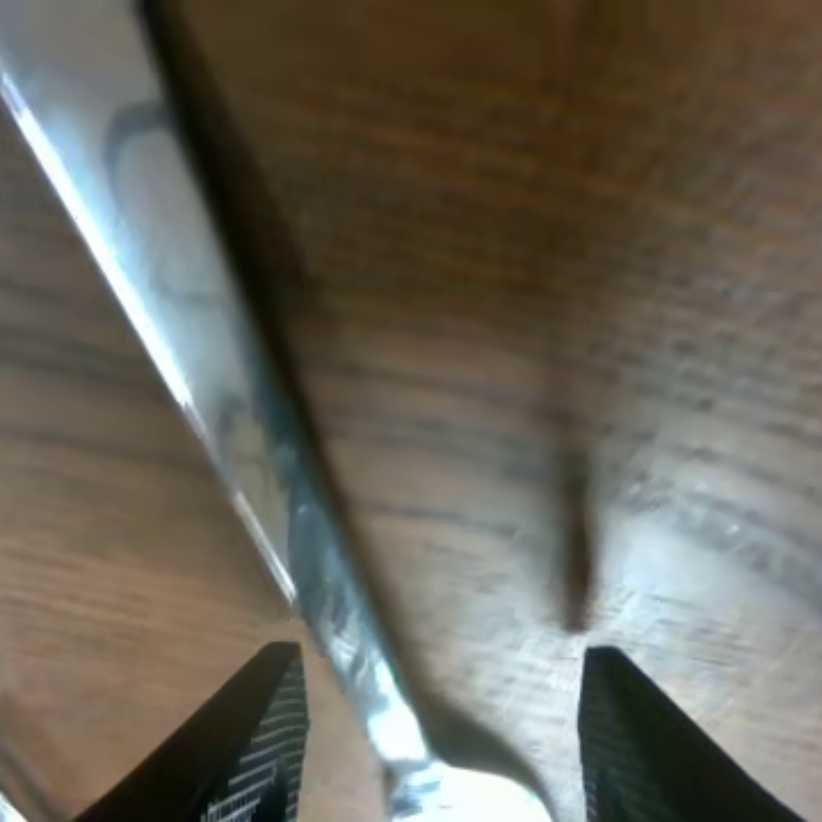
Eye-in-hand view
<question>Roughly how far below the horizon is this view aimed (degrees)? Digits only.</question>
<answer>63</answer>
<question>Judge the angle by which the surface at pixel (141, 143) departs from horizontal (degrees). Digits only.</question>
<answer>1</answer>
